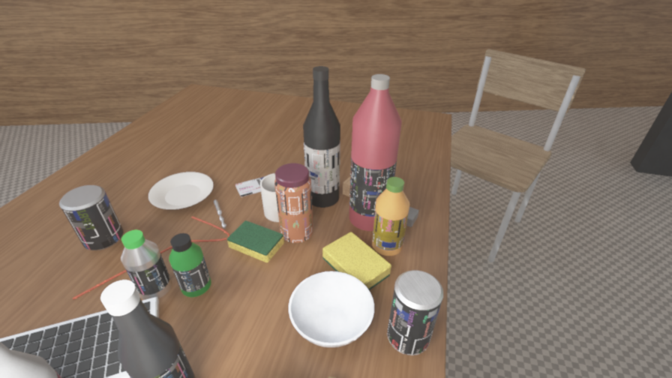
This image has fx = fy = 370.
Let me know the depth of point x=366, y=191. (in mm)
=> roughly 705mm
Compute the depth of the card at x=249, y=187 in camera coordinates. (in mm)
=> roughly 881mm
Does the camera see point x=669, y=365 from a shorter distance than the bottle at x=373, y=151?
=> nope
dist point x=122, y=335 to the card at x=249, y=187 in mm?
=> roughly 524mm
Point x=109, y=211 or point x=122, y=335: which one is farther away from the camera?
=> point x=109, y=211
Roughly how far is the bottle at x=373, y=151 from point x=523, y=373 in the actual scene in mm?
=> roughly 1214mm
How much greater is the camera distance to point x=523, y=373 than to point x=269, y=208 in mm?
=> roughly 593mm
